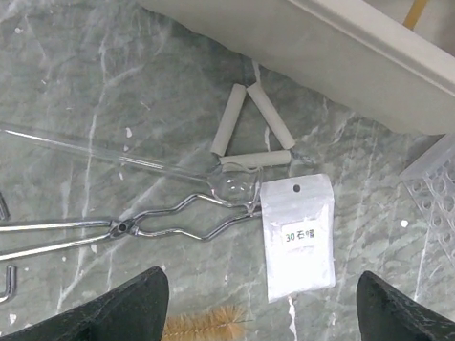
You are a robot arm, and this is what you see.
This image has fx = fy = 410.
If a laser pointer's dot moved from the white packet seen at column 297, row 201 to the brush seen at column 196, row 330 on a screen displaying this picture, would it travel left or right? left
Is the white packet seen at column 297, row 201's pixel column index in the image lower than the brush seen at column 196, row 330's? no
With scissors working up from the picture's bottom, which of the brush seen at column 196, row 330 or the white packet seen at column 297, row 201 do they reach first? the brush
